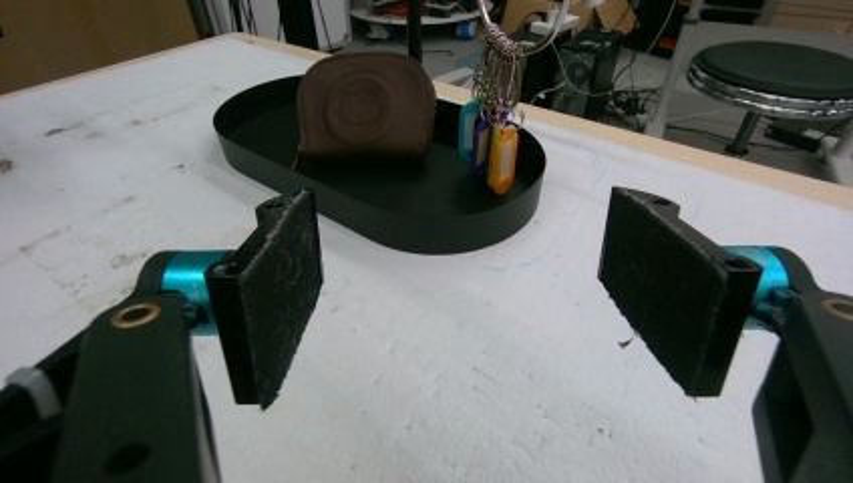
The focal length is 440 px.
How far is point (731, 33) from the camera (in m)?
1.349
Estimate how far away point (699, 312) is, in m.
0.076
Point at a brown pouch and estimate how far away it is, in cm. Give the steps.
Location: (365, 95)
Edges: (298, 107), (435, 107)
Size in the image = 435 − 298 = 137 px
Actual size ≈ 10.9 cm
Depth = focal length × actual size / size in the image = 440 × 10.9 / 137 = 35.0 cm
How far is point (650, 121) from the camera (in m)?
1.647
